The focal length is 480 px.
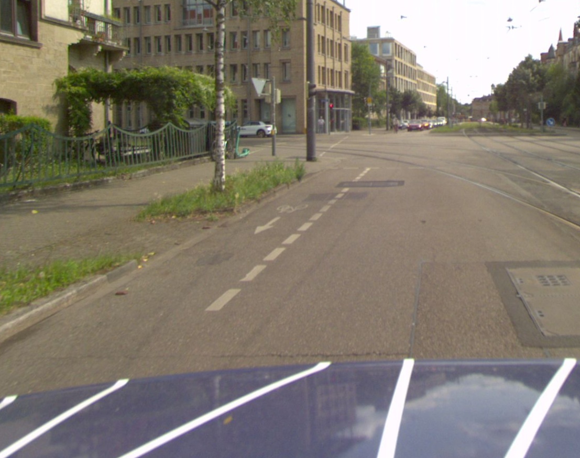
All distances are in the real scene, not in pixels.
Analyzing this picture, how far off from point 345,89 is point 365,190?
130 ft

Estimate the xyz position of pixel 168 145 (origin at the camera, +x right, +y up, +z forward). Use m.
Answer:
(-3.63, 2.72, 16.26)

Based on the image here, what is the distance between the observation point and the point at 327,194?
35.7ft

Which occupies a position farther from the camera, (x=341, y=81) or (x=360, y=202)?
(x=341, y=81)

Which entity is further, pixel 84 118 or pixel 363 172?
pixel 84 118

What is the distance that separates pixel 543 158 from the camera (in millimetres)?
19422

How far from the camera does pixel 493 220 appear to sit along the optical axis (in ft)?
27.1

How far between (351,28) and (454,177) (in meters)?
46.9

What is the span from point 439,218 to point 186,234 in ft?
14.2

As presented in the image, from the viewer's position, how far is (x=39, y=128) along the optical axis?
555 inches

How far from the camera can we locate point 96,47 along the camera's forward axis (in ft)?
63.1

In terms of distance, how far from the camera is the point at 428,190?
1206cm

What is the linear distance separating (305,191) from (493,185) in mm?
5218

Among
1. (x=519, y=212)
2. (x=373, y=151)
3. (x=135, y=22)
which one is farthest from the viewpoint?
(x=135, y=22)

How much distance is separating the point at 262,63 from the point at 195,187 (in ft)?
123

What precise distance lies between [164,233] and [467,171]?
10.6m

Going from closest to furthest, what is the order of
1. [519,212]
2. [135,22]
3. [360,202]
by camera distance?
[519,212] < [360,202] < [135,22]

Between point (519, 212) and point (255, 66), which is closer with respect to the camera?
point (519, 212)

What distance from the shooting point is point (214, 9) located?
8.72 meters

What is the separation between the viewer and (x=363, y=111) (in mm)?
68150

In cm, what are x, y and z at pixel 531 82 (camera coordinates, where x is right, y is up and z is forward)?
(2554, 1490, 4498)

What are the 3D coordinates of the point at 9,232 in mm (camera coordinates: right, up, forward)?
(-3963, 73, 8476)

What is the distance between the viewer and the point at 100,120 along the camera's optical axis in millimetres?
21176
